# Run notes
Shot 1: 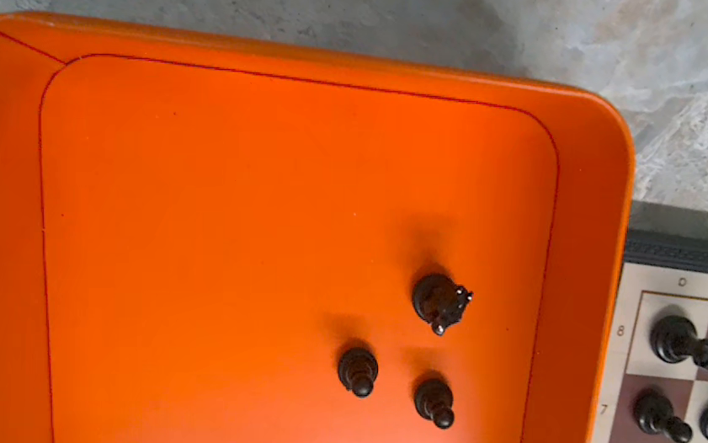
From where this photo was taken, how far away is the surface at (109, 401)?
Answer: Estimated at 8.3 in.
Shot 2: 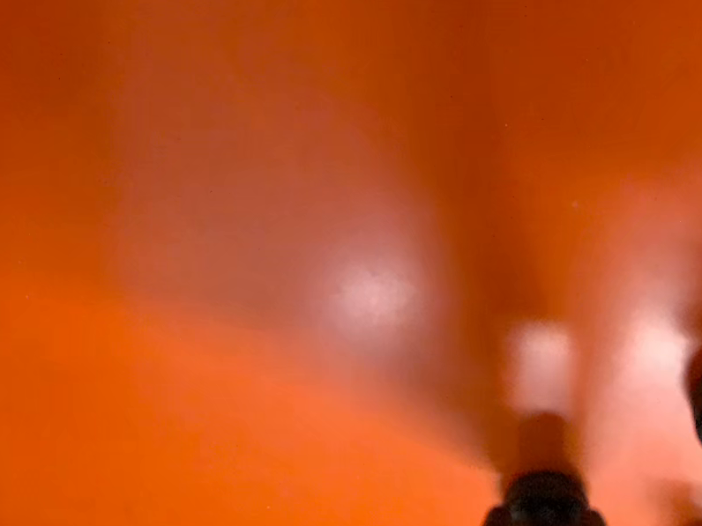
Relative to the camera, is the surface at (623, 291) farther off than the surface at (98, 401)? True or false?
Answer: false
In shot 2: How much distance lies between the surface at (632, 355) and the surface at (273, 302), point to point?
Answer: I get 2.2 in.
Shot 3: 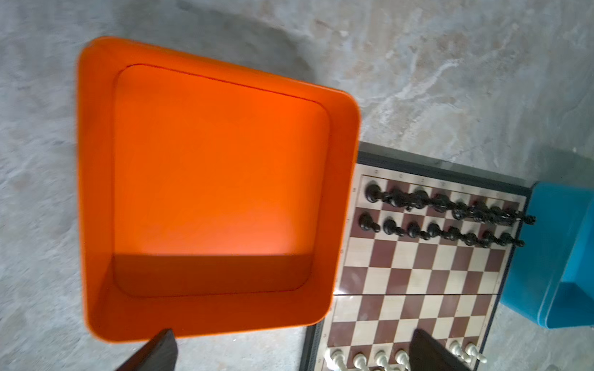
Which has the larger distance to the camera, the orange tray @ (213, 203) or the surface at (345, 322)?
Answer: It would be the surface at (345, 322).
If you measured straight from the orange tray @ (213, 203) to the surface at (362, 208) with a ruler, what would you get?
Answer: Close to 5.8 in.
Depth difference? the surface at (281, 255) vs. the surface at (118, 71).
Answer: By about 2.5 in.
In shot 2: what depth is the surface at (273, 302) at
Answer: 3.9 in from the camera.
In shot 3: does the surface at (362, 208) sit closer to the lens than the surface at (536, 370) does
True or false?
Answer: true
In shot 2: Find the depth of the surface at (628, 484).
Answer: Looks like 3.9 in.
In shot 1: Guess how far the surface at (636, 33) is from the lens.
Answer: About 8.7 in.
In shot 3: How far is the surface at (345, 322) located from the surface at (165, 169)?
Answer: Roughly 9.4 in in a straight line.
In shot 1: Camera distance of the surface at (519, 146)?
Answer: Depth: 8.5 in.
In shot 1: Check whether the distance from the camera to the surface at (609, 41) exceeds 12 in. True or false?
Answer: false
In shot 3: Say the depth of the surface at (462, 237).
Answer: Around 11.3 in.
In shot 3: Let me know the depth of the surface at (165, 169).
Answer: It's 8.0 in away.
